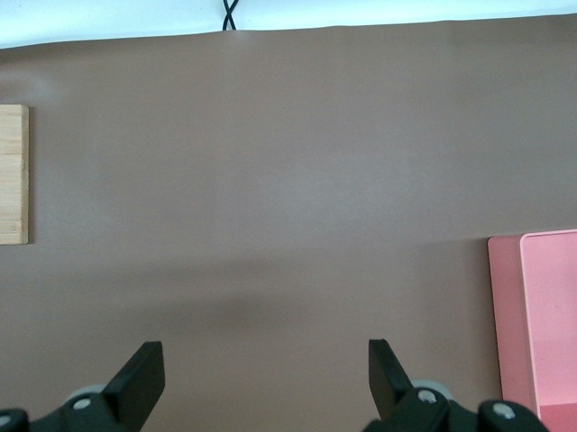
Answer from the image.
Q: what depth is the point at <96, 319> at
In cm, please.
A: Roughly 60.1 cm.
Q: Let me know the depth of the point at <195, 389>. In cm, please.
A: It's roughly 59.9 cm from the lens.
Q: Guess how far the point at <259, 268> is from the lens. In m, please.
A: 0.607 m from the camera.
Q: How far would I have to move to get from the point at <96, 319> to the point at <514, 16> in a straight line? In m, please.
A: About 0.916 m apart.
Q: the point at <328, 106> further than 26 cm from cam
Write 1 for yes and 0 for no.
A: 1
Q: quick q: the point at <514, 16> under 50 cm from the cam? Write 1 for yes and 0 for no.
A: 0
